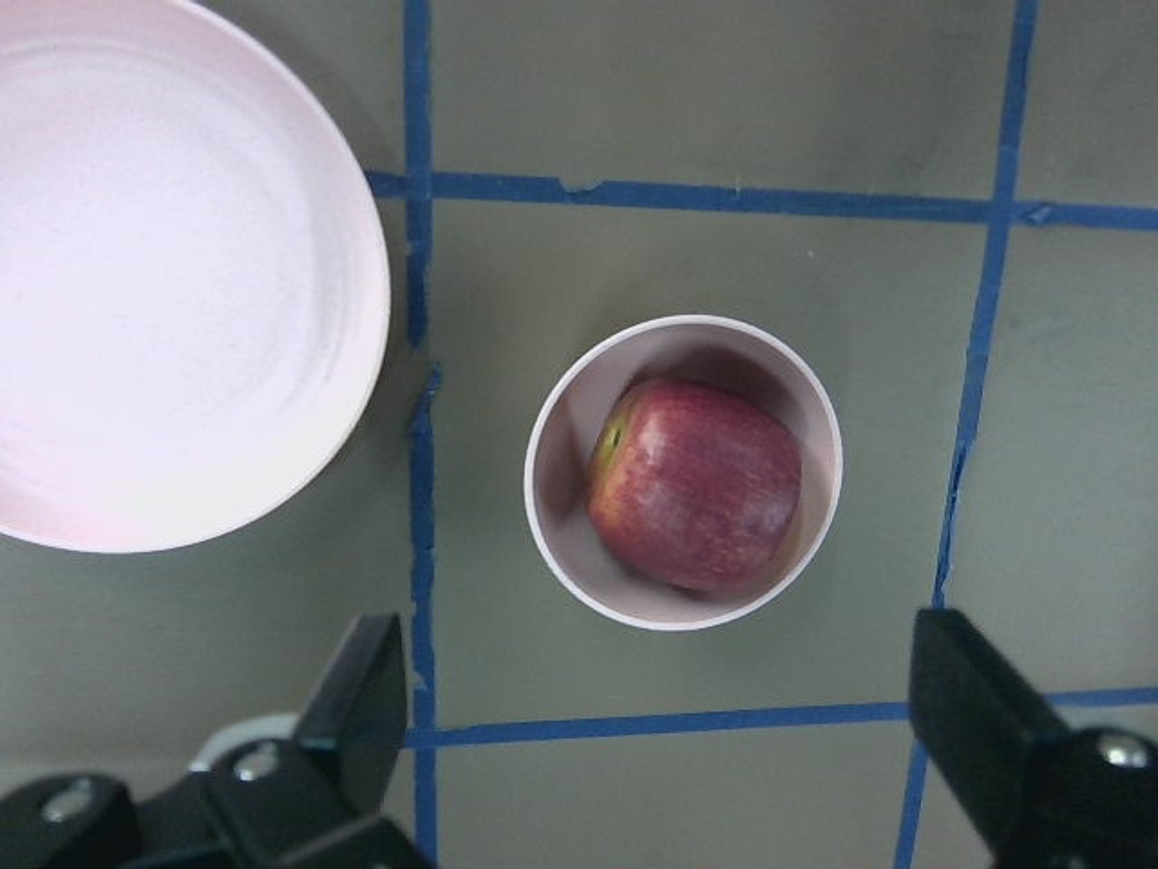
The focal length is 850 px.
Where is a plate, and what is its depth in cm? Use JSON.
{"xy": [163, 272], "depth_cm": 31.3}
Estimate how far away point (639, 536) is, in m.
0.300
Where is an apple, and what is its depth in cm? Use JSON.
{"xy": [695, 486], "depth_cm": 29.3}
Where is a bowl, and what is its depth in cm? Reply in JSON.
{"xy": [543, 524], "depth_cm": 31.0}
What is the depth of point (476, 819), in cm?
39.4
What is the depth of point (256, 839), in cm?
8.3
